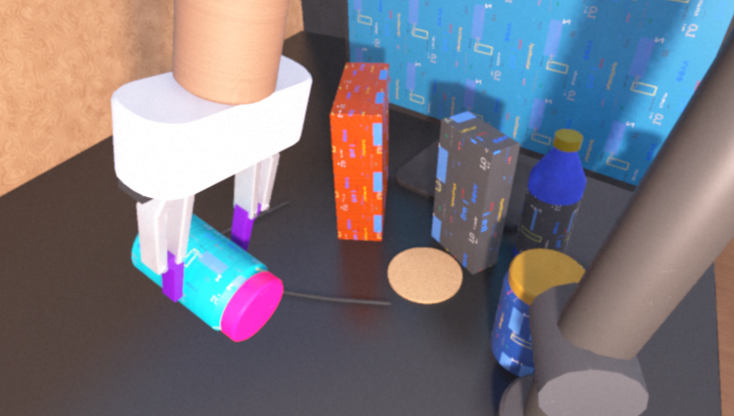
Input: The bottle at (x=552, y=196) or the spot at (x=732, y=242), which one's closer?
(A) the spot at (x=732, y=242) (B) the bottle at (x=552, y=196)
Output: B
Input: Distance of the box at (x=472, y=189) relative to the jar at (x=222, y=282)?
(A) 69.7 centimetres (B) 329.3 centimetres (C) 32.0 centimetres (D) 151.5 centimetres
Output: C
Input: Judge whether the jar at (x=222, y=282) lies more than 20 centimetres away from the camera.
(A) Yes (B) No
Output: A
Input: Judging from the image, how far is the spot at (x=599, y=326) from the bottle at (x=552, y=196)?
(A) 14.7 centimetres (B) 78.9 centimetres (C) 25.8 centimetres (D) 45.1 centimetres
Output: C
